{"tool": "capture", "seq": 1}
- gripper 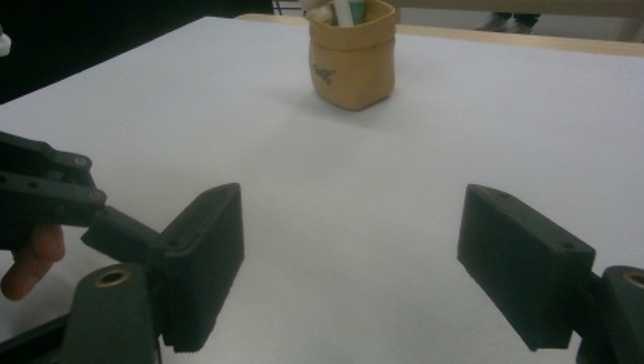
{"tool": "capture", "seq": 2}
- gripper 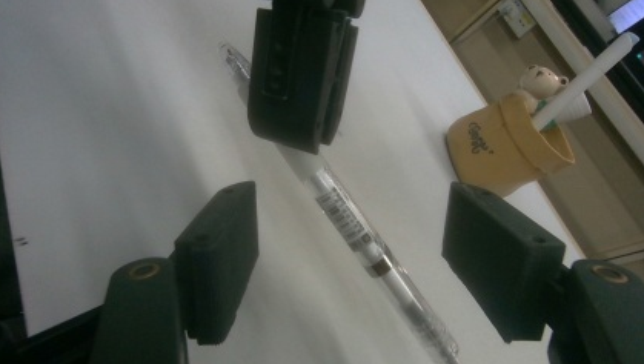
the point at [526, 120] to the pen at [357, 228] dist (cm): 22.2
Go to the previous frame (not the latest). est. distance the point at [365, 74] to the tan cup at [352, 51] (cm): 2.4
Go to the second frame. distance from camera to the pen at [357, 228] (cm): 11.6
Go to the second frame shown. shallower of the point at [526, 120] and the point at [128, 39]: point at [128, 39]
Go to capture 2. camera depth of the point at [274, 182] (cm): 18.0
